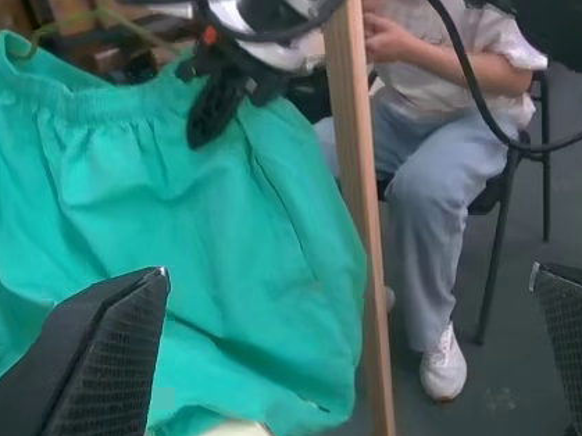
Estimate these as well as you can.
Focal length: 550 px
i need the depth for the gathered teal shorts at (128, 246)
In millimeters, please. A rough figure will do. Say it as you would aloud.
Answer:
Four hundred twenty-one millimetres.
Is pixel (174, 115) less than 200 millimetres out from the lens?
Answer:
No.
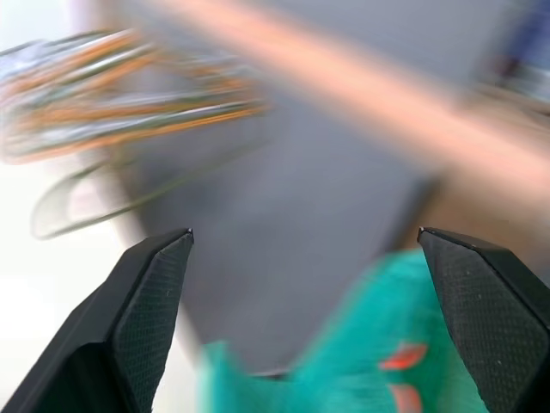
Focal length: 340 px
i need the depth for pixel (517, 317)
In millimeters, please. A rough figure will do. Say it as you would aloud.
Answer:
Sixty-four millimetres.
Is pixel (149, 248) less than 100 millimetres out from the lens?
Answer:
Yes.
